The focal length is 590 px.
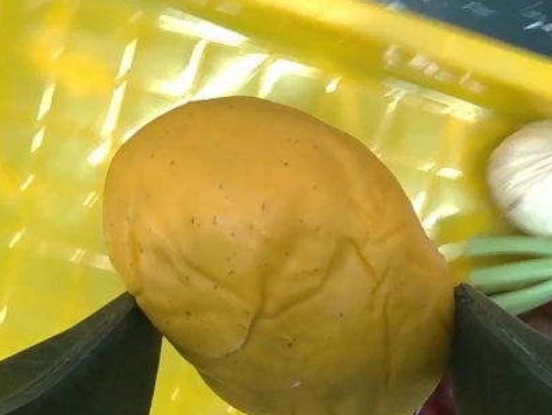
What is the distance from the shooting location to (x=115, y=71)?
24.7 centimetres

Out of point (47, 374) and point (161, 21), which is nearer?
point (47, 374)

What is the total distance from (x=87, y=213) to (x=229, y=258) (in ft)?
0.53

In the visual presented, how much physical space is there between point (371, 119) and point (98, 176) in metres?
0.12

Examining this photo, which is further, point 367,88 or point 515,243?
point 367,88

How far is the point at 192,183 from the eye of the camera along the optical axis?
11.3 cm

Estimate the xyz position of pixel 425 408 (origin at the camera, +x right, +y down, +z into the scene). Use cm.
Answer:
(5.7, 7.6, 21.7)

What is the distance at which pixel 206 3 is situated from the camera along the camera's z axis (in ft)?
0.69

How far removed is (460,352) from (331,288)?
37 millimetres

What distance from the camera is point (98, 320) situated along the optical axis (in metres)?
0.12

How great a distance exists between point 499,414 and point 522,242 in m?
0.14

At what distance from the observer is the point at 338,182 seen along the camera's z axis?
117 millimetres

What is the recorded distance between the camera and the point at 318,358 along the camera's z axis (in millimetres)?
119

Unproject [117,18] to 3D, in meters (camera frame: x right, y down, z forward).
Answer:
(-0.063, -0.076, 0.244)

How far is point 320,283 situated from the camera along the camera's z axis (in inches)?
4.51

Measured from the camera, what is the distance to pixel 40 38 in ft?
0.80

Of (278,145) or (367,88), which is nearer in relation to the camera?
(278,145)
